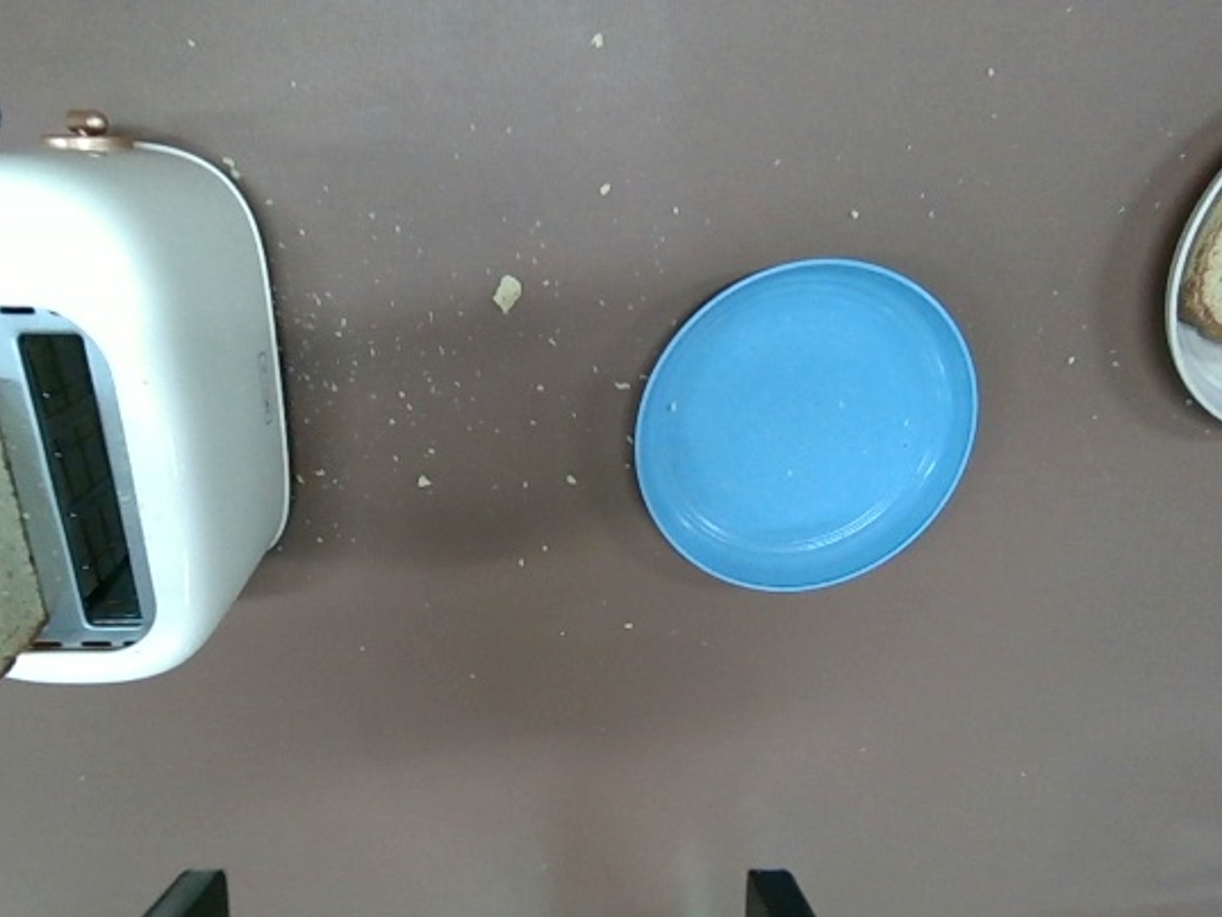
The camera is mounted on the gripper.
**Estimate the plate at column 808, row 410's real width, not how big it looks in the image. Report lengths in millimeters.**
199 millimeters

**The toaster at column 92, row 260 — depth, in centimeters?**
32.3 centimeters

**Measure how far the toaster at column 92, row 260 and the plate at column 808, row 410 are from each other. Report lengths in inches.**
14.8 inches

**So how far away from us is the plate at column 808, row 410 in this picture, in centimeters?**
51.7 centimeters

